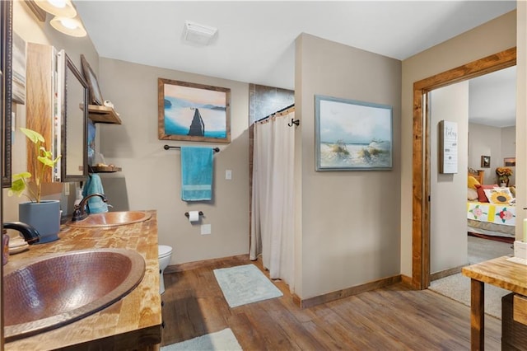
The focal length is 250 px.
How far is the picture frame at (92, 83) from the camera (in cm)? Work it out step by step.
Opposite edges: (83, 54), (97, 105)
Physical size ≈ 40.4 cm
Size in pixels = √((97 − 83)² + (105 − 54)²) = 53 px
Distance from the camera = focal length × physical size ÷ size in pixels = 250 × 40.4 ÷ 53 = 190.6 cm
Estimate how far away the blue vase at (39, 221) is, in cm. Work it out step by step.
Opposite edges: (40, 200), (40, 243)
Physical size ≈ 18.3 cm
Size in pixels = 243 − 200 = 43 px
Distance from the camera = focal length × physical size ÷ size in pixels = 250 × 18.3 ÷ 43 = 106.4 cm
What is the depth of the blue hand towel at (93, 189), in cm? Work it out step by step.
Opposite edges: (89, 175), (98, 213)
Physical size ≈ 30.5 cm
Size in pixels = √((98 − 89)² + (213 − 175)²) = 39 px
Distance from the camera = focal length × physical size ÷ size in pixels = 250 × 30.5 ÷ 39 = 195.5 cm
